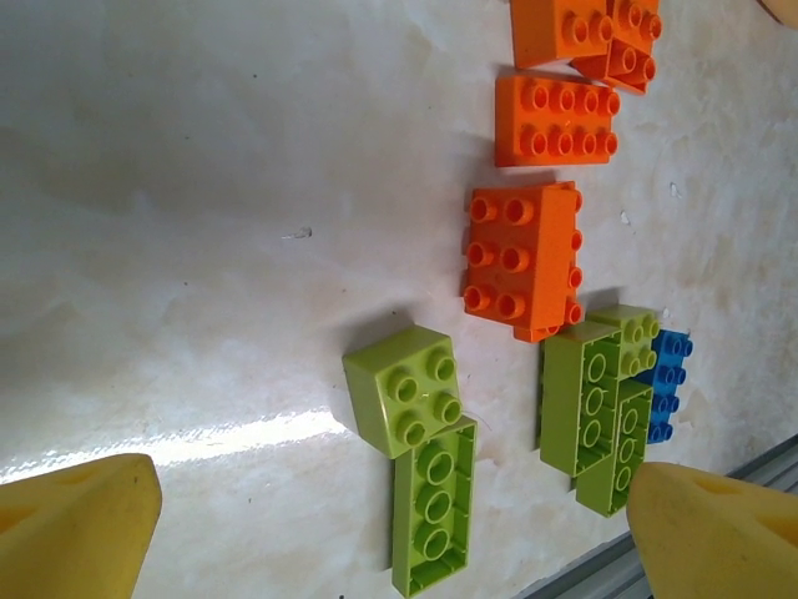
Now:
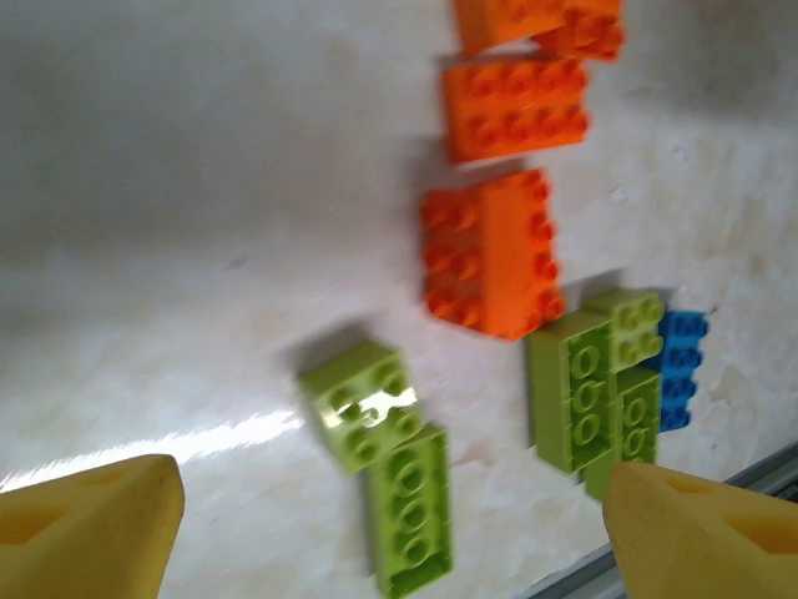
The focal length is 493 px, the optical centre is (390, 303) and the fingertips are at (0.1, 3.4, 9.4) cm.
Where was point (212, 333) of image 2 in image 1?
[275, 302]
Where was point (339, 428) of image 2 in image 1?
[391, 408]
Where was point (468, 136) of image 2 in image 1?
[518, 142]
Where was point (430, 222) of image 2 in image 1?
[480, 218]
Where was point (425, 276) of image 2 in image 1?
[465, 271]
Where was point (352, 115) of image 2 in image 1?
[420, 107]
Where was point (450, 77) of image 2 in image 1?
[508, 85]
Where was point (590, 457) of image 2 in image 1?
[591, 462]
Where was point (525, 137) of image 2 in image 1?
[565, 151]
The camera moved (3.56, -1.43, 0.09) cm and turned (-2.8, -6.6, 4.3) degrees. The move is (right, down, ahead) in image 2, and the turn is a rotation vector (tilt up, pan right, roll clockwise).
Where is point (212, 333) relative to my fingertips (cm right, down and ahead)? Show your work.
Match in image 1: (275, 302)
Lens distortion: small
Corrected for the turn = (275, 302) rotated by (2.8, 6.6, -4.3) degrees = (333, 285)
Shift in x = 333 - 212 = 121 px
Pixels from centre = 333 - 390 = -57 px
Depth = (focal length · move right - pixels from centre · move ahead) / shift = (493 · 3.56 - (-57) · 0.09) / 121 = (1755.08 - (-5.13)) / 121 = 1760.21 / 121 = 14.5 cm
Right of the camera = (x - centre x) · depth / focal length = (212 - 390) · 14.5 / 493 = -5.2 cm
Down from the camera = (y - centre y) · depth / focal length = (333 - 303) · 14.5 / 493 = 0.9 cm
Offset = (right, down, depth) - fingertips = (-5.2, 0.9, 14.5) - (0.1, 3.4, 9.4) = (-5.3, -2.5, 5.1) cm
Between the fingers? no
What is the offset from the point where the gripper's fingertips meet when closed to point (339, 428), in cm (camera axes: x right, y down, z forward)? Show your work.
Match in image 1: (391, 408)
Lens distortion: small
Corrected for the turn = (391, 408) rotated by (2.8, 6.6, -4.3) degrees = (455, 381)
Shift in x = 455 - 339 = 116 px
Pixels from centre = 455 - 390 = 65 px
Depth = (focal length · move right - pixels from centre · move ahead) / shift = (493 · 3.56 - 65 · 0.09) / 116 = (1755.08 - 5.85) / 116 = 1749.23 / 116 = 15.1 cm
Right of the camera = (x - centre x) · depth / focal length = (339 - 390) · 15.1 / 493 = -1.6 cm
Down from the camera = (y - centre y) · depth / focal length = (428 - 303) · 15.1 / 493 = 3.8 cm
Offset = (right, down, depth) - fingertips = (-1.6, 3.8, 15.1) - (0.1, 3.4, 9.4) = (-1.7, 0.4, 5.7) cm
Between the fingers? no
